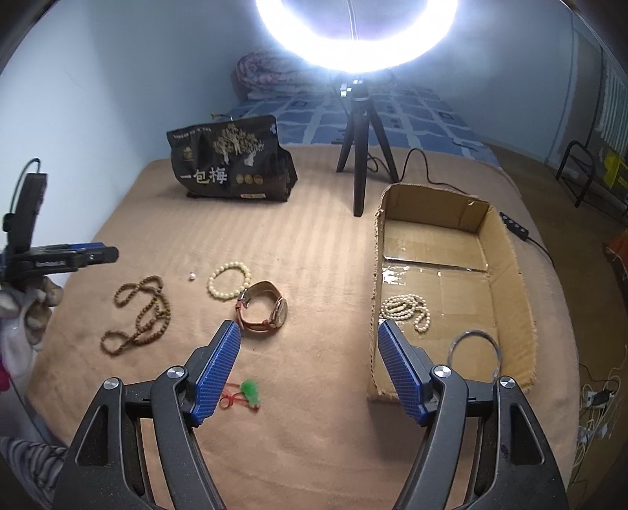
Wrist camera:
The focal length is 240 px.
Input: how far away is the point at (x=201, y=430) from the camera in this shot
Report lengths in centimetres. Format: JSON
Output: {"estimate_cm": 19.2}
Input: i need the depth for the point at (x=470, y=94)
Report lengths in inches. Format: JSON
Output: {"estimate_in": 40.2}
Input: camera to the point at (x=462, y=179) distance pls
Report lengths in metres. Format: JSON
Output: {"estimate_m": 0.408}
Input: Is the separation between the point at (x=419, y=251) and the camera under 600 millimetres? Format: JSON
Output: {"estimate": true}
